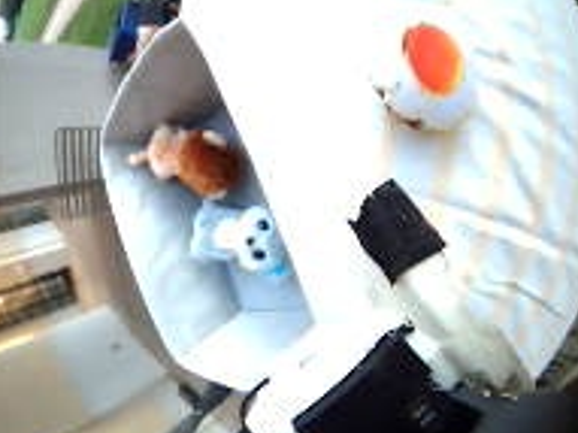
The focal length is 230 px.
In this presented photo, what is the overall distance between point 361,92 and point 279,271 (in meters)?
0.229

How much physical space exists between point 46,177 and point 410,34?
58.02 inches

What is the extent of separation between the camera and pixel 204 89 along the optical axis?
25.0cm

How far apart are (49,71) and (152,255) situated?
4.301 feet

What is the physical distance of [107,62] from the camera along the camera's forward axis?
33.91 inches

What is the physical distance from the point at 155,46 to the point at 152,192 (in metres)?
0.208

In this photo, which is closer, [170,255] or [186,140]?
[186,140]

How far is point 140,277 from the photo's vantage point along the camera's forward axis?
255 mm

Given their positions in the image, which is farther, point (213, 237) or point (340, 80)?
point (213, 237)

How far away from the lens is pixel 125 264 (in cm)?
234.1

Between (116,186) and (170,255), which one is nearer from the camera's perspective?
(116,186)

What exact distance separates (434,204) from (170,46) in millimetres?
309

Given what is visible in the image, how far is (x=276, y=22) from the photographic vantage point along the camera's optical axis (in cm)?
24.4

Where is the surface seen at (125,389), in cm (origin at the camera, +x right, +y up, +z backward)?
(-202.0, -248.1, -215.9)

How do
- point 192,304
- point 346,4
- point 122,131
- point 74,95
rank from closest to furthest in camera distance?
point 346,4 < point 122,131 < point 192,304 < point 74,95

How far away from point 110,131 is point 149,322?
9.966 ft

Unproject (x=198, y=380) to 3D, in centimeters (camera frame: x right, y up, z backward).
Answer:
(-92.9, -194.9, -221.3)

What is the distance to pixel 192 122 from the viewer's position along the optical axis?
1.026 ft

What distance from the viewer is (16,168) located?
22.75 inches

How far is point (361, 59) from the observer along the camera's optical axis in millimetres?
223

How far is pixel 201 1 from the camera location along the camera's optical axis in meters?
0.274

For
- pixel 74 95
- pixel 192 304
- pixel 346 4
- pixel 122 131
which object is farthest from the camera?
pixel 74 95

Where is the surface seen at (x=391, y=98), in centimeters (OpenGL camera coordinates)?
(9.6, 10.0, -18.6)
